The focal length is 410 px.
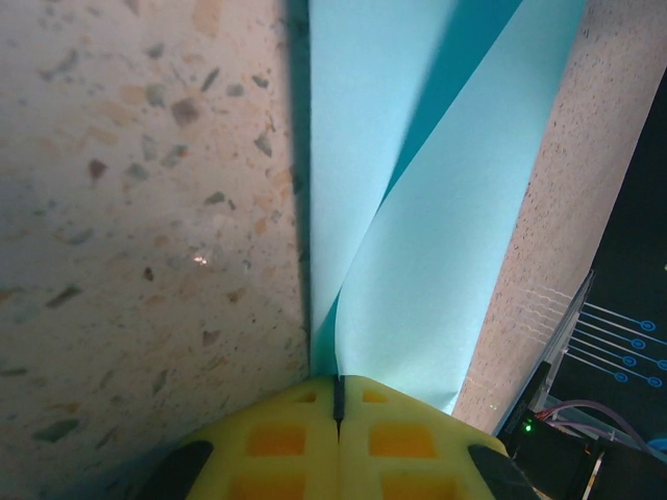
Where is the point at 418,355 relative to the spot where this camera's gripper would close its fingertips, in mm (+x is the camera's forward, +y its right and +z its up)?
(26, 24, 3)

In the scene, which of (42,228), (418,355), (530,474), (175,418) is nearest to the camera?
(42,228)

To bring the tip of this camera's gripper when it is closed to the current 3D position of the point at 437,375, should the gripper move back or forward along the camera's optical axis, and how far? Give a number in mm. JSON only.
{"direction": "forward", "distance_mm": 38}

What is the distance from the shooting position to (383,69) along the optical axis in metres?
0.070

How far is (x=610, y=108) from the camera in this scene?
0.253 m

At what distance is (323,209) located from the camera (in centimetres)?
7.1

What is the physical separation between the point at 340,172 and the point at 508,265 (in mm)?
144

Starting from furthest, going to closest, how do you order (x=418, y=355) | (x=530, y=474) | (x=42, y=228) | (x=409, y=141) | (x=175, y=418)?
(x=530, y=474)
(x=418, y=355)
(x=409, y=141)
(x=175, y=418)
(x=42, y=228)

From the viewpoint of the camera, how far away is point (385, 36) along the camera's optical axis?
0.221ft

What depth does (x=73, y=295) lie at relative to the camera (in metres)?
0.044

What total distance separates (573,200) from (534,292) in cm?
6.6

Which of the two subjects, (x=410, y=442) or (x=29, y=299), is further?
(x=410, y=442)

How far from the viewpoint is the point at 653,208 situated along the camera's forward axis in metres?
0.531

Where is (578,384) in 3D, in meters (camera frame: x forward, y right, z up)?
(0.701, 0.428, -0.236)

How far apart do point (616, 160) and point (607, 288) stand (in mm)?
321

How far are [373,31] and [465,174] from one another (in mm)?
52

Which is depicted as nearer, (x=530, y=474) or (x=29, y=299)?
(x=29, y=299)

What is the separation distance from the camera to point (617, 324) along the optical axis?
619 millimetres

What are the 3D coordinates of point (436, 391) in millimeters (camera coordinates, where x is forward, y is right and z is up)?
(134, 34, -47)

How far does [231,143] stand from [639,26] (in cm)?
28.7

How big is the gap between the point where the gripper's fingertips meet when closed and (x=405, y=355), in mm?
29

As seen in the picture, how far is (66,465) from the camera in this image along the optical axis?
5.0 cm

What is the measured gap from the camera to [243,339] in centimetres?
6.8

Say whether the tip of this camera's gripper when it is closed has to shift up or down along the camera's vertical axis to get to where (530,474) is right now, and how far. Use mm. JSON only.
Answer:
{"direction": "down", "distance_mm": 182}

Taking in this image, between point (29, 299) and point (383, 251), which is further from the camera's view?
point (383, 251)

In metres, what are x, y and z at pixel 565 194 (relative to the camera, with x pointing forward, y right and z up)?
(0.236, 0.136, 0.032)
